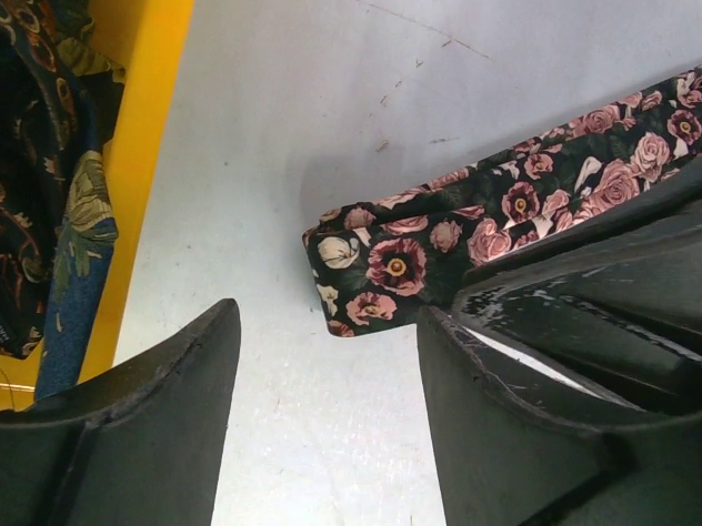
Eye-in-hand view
**Question:** Give me the side offset to the yellow tray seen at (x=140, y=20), measured from the fingertips.
(1) right 0.048 metres (2) left 0.048 metres
**Answer:** (2)

**Question:** Compute the distance from the fingertips to the black rose-printed fabric necktie seen at (x=395, y=248).
(1) 0.091 metres (2) 0.047 metres
**Answer:** (2)

**Question:** If the hand keeps moving straight where it points, how far until the fingertips are level with the yellow tray?
(1) 0.011 metres (2) 0.023 metres (3) 0.048 metres (4) 0.005 metres
**Answer:** (3)

